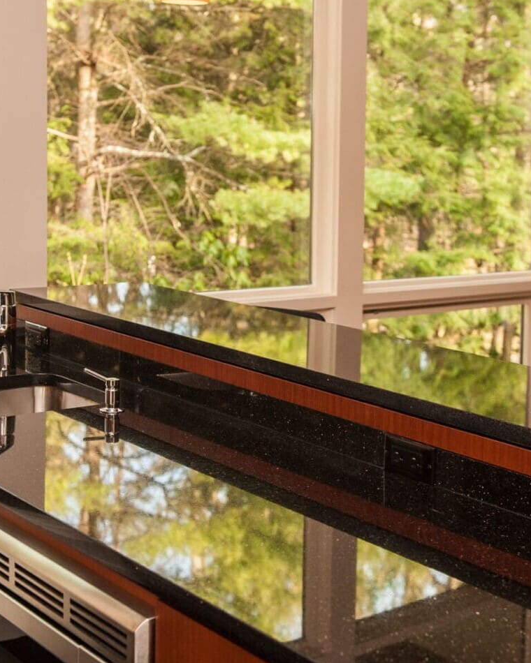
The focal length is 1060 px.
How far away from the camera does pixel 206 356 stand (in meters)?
2.25

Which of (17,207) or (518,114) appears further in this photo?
(518,114)

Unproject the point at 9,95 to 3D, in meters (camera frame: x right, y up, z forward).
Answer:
(-0.89, 0.82, 3.67)

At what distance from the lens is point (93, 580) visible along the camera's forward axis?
4.83 ft

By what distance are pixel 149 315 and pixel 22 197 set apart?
1302mm

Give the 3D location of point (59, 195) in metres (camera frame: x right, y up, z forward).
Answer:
(-0.81, 0.54, 4.17)

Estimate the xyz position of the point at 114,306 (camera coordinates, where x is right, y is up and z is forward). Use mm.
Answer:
(-401, 66, 2813)

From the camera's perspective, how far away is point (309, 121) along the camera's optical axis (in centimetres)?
475

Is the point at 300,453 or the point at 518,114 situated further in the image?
the point at 518,114

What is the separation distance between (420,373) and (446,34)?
3663 millimetres

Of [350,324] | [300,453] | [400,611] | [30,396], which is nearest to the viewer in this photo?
[400,611]

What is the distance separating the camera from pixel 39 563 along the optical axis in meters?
1.57

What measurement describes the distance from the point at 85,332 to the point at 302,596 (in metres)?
1.58

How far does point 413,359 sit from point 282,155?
277cm

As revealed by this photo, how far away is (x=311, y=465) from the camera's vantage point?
1869 mm

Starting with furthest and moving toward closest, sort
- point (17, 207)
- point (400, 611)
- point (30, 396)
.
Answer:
point (17, 207) > point (30, 396) > point (400, 611)

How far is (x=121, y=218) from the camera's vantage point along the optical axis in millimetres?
4334

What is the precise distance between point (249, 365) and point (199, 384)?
25 centimetres

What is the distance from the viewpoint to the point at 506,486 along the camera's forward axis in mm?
1604

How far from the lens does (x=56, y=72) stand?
4.08m

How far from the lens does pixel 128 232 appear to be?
4.35m

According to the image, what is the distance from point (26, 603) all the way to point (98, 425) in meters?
0.59
